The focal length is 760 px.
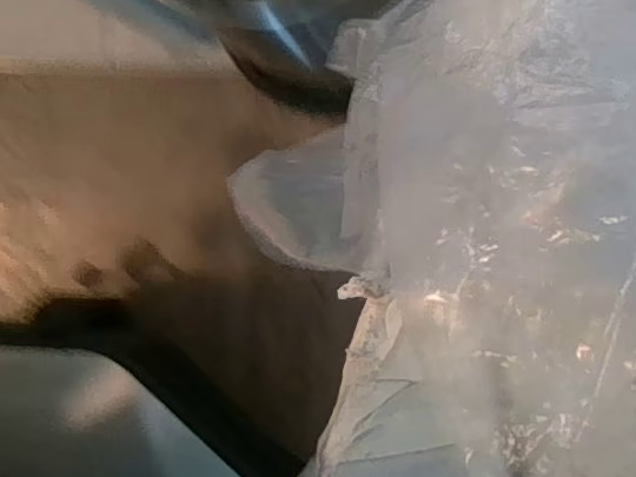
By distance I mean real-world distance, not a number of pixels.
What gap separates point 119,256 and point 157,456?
0.277m

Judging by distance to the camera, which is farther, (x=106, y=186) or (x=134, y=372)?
(x=106, y=186)

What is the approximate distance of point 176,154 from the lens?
29.11 inches

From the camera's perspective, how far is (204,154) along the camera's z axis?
0.734m

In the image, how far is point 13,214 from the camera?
0.772 metres

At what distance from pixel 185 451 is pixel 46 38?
1.462ft

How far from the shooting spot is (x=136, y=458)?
0.520m

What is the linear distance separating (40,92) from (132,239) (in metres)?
0.169

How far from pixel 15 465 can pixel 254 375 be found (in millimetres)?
251

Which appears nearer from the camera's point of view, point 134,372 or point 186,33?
point 134,372

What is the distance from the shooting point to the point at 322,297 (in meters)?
0.720

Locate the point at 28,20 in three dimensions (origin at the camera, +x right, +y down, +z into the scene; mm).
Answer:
(-276, -210, 763)

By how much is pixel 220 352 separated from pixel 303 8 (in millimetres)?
401

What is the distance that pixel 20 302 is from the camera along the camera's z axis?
0.777m

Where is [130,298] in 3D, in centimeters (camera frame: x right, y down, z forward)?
(-17.6, 5.7, 75.2)

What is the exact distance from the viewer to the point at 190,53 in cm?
73.4

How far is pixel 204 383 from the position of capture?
586mm

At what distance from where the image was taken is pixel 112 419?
51.5 centimetres

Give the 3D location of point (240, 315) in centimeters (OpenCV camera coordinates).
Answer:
(-7.1, 7.2, 73.2)

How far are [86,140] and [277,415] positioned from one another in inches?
12.54

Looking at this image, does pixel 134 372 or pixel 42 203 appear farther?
pixel 42 203
